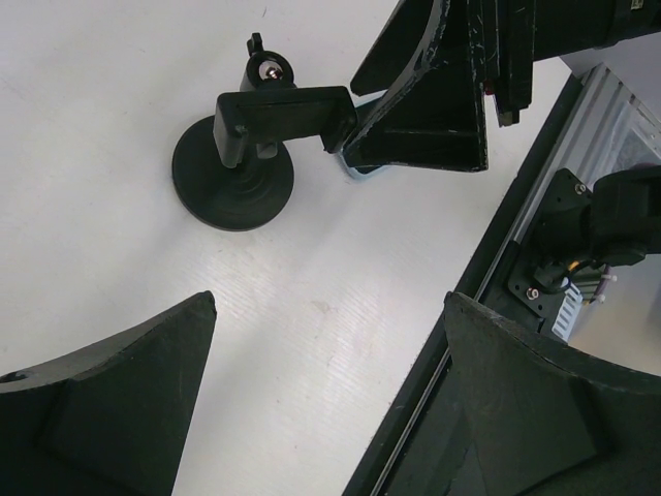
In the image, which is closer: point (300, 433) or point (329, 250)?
point (300, 433)

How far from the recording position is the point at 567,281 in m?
0.500

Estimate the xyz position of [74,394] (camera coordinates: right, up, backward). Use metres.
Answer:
(-0.045, -0.024, -0.069)

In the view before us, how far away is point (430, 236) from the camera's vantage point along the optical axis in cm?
45.1

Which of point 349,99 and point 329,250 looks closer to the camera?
point 349,99

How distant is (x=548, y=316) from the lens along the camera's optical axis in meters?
0.485

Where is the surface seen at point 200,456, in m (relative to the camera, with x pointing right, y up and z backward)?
(-0.111, -0.170, -0.338)

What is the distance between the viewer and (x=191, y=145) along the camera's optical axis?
1.199ft

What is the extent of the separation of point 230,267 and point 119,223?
100 millimetres

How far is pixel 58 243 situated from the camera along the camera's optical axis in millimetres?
325

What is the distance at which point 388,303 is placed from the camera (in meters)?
0.421

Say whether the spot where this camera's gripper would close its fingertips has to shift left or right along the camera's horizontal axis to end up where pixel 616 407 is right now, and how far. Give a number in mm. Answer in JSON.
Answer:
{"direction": "right", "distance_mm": 43}

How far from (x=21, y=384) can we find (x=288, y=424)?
32.7cm

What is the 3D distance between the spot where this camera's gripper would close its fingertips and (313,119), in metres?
0.115

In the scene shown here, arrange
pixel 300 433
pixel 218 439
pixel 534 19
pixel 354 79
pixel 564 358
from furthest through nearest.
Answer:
pixel 300 433 > pixel 218 439 > pixel 354 79 > pixel 534 19 > pixel 564 358

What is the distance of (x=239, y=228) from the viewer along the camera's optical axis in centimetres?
37.0

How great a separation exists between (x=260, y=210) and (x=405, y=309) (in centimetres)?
18.1

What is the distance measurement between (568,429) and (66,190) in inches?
14.98

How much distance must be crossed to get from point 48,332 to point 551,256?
517mm

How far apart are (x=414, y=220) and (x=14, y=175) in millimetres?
368

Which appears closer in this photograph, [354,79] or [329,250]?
[354,79]

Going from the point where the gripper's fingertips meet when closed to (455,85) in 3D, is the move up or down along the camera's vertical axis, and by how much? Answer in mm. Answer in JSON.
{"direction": "up", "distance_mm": 94}

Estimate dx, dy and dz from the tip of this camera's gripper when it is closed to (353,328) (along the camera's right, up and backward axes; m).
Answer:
(0.022, -0.056, -0.254)

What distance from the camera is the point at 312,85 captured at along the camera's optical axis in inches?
16.83

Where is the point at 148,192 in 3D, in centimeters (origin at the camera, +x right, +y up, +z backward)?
(-16.3, 5.4, -35.5)

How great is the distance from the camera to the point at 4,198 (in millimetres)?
317

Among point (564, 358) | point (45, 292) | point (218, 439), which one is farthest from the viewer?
point (218, 439)
